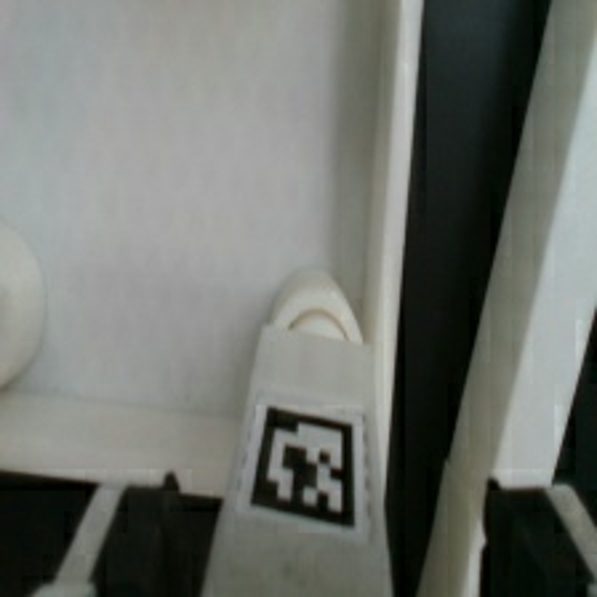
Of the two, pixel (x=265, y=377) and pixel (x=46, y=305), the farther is pixel (x=46, y=305).
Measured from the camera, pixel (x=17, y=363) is 14.7 centimeters away.
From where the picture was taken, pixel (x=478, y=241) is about 16.0 centimeters away.
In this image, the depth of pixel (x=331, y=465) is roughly 8.9 centimeters.
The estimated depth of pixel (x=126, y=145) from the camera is 15.0 centimeters.
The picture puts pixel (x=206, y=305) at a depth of 15.6 centimeters.
